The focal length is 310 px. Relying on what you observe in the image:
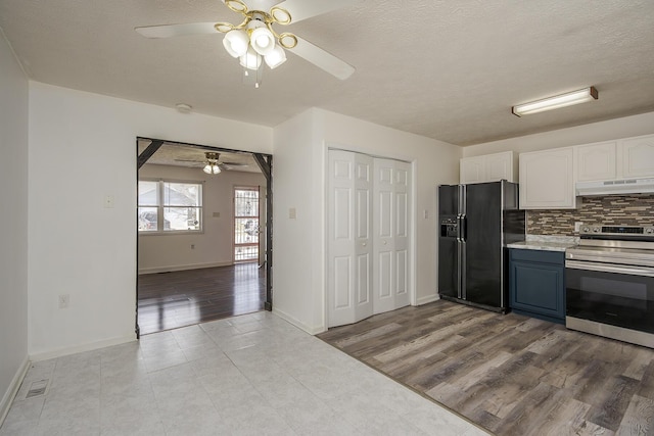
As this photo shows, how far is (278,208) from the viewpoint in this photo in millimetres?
3984

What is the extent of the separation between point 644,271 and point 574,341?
912mm

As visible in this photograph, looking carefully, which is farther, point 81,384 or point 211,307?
point 211,307

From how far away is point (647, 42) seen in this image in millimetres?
2041

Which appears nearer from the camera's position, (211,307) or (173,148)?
(211,307)

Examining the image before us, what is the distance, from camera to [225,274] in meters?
6.58

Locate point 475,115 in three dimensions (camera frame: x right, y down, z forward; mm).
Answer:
(1693, -1164, 3547)

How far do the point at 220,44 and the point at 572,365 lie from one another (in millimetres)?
3727

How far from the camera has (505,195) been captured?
4000 mm

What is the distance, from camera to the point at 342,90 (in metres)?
2.86

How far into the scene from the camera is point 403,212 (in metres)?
4.26

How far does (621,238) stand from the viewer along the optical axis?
11.5ft

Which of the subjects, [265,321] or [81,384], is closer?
[81,384]

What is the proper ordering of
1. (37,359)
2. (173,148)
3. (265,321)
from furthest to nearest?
(173,148) > (265,321) > (37,359)

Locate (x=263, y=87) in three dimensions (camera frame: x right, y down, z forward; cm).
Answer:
(-57, -117, 278)

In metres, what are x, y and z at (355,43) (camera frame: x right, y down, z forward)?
(0.19, -1.17, 2.08)

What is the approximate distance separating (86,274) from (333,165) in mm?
2643

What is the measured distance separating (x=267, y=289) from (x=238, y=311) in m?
0.45

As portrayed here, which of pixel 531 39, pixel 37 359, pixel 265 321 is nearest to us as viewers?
pixel 531 39

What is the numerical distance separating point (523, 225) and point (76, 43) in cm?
522

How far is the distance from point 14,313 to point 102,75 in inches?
76.8

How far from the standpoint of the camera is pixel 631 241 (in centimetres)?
337

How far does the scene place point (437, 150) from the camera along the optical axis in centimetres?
470
